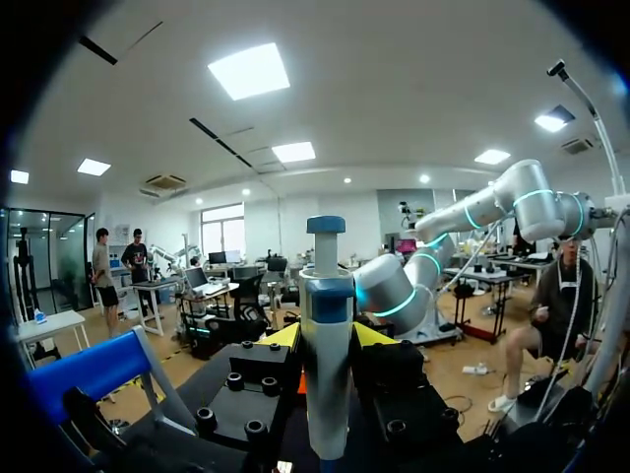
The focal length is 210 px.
What's the depth to the spot at (323, 192)? -> 17.7 feet
Judge whether the spot at (358, 179) lies more than 10 feet away from the camera. Reply YES or NO. -> YES
Can you tell how far the spot at (239, 242) is from the camera? -> 18.0 feet
Is the spot at (430, 123) more remote from the camera than the spot at (149, 241)? Reply YES or NO. -> NO
